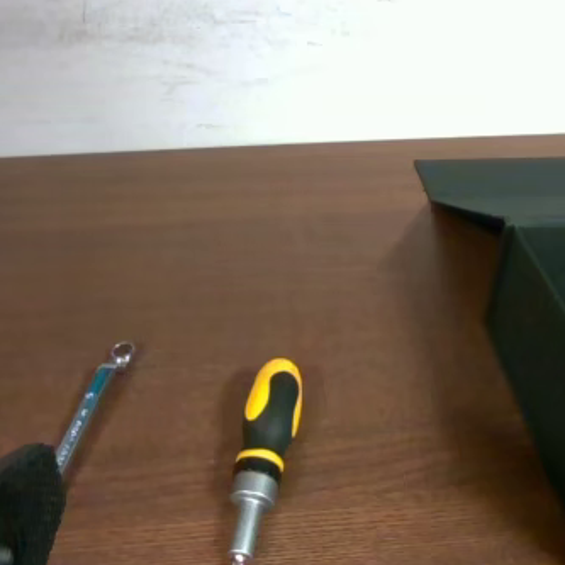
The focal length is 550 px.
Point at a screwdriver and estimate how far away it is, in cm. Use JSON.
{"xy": [275, 401], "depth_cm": 29.3}
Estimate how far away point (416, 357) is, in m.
0.358
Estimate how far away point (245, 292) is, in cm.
40.8
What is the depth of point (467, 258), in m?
0.443
